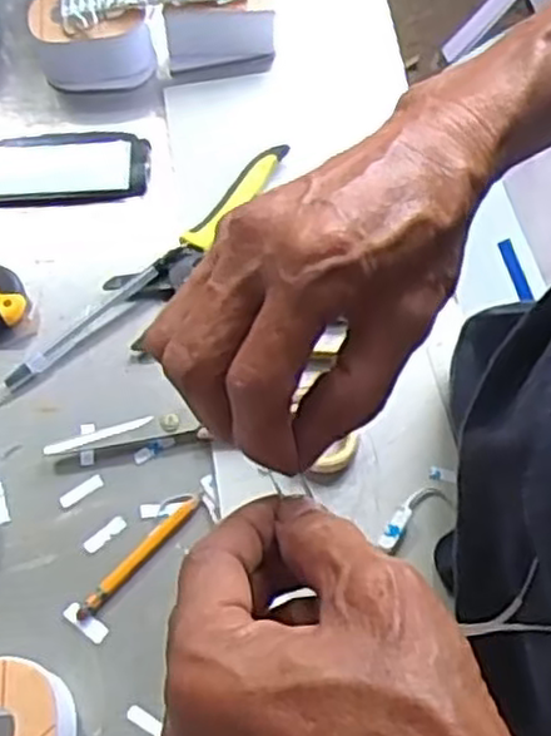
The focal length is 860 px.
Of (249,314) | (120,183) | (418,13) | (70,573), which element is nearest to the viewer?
(249,314)

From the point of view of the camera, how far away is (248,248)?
0.890 feet

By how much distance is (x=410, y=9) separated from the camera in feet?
5.600

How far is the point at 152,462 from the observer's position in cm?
50.3

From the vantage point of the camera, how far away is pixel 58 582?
0.475 metres

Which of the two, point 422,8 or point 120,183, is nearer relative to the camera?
point 120,183

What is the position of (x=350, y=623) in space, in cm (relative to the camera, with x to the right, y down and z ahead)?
(1.9, 6.6, 23.0)

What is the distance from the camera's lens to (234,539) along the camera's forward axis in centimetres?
27.4

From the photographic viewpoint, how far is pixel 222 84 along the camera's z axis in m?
0.628

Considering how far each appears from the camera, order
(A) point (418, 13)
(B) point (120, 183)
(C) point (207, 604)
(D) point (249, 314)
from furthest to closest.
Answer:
(A) point (418, 13)
(B) point (120, 183)
(D) point (249, 314)
(C) point (207, 604)

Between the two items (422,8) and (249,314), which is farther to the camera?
(422,8)

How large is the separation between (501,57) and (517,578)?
19.4cm

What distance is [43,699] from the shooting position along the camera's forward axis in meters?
0.415

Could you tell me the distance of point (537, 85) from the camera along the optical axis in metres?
0.304

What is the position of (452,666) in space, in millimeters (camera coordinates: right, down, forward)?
(44, 74, 222)

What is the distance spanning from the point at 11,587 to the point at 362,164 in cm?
31.9

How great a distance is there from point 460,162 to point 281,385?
10.0 centimetres

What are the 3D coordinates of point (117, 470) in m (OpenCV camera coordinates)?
(-0.092, 0.059, 0.502)

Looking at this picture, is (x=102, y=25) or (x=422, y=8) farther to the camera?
(x=422, y=8)

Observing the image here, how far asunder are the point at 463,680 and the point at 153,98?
0.528m

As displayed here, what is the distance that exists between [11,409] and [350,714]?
0.359 metres

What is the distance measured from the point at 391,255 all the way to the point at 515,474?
10.6cm

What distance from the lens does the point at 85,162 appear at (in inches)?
23.24
